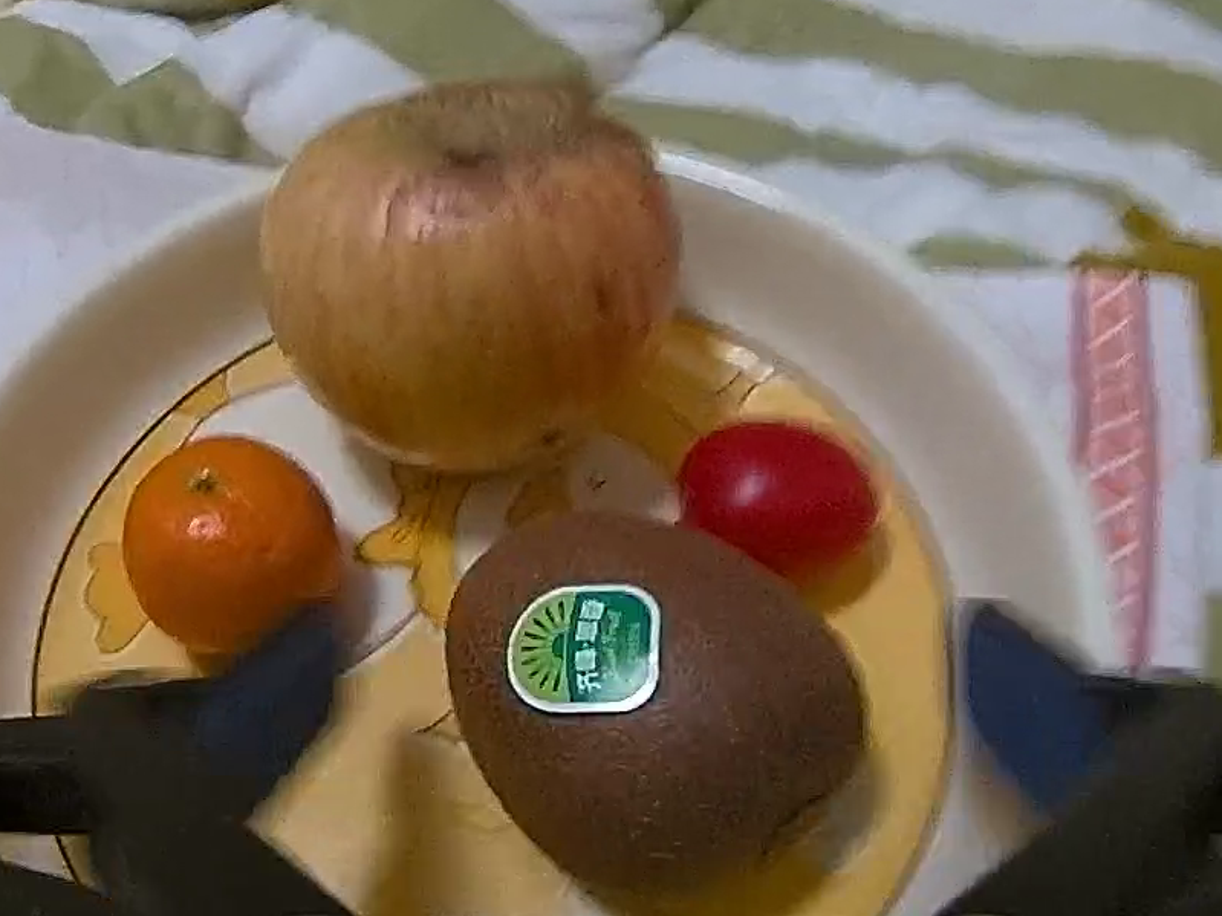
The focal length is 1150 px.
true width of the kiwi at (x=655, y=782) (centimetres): 6
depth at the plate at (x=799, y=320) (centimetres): 22
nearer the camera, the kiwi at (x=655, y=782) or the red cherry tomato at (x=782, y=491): kiwi
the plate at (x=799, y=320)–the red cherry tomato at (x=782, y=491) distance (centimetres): 5
